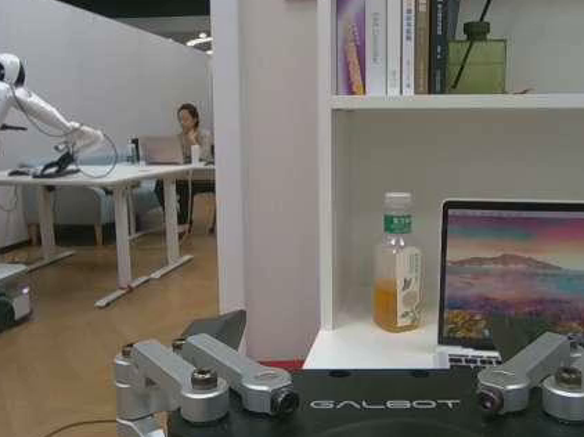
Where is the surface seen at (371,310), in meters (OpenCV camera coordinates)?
(0.132, 0.151, 0.892)

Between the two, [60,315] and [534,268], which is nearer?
[534,268]

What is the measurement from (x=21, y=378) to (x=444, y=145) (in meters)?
2.054

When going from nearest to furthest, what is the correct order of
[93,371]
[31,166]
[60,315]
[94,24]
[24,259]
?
[93,371] < [60,315] < [31,166] < [24,259] < [94,24]

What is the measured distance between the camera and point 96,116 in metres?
4.917

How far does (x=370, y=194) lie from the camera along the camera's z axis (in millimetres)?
1004

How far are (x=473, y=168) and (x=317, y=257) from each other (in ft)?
1.116

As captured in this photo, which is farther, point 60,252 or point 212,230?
point 212,230

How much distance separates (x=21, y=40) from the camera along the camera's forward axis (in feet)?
13.624

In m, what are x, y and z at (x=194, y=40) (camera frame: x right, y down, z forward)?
(-1.073, -1.976, 6.074)

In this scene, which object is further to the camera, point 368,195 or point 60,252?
point 60,252

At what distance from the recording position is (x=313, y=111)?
1.010 m

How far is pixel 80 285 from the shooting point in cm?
345.4

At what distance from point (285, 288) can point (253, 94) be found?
14.95 inches

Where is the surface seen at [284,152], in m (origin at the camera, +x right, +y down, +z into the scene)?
(-0.013, -0.125, 1.036)

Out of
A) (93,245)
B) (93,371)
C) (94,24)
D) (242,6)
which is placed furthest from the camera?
(94,24)

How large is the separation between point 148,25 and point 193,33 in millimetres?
471

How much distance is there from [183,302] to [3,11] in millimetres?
2583

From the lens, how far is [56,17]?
4479mm

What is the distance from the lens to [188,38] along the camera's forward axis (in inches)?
237.86

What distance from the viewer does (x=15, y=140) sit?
4.111 m

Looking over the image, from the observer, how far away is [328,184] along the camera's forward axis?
30.30 inches

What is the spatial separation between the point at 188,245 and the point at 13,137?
58.74 inches
